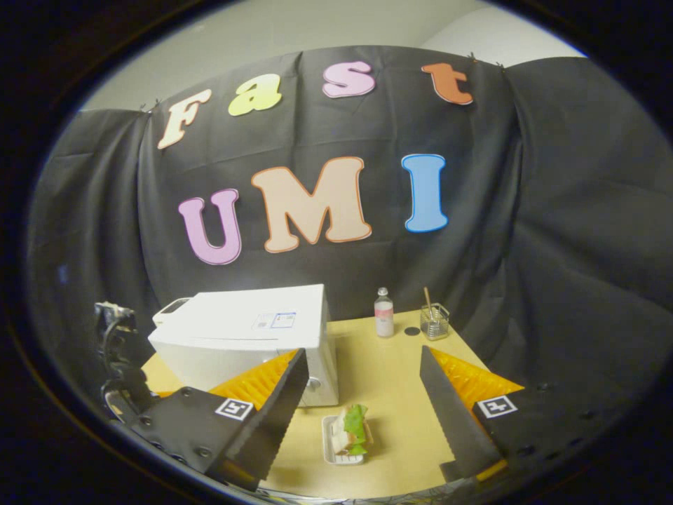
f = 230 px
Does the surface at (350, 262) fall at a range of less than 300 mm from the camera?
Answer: no
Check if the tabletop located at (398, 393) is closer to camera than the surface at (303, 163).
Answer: yes
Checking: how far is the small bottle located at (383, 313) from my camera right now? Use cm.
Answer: 65.1 cm
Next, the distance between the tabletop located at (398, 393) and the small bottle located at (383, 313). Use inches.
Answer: 11.2 in
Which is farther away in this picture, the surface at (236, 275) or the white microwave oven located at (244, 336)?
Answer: the surface at (236, 275)
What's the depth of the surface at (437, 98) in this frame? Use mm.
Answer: 556 mm
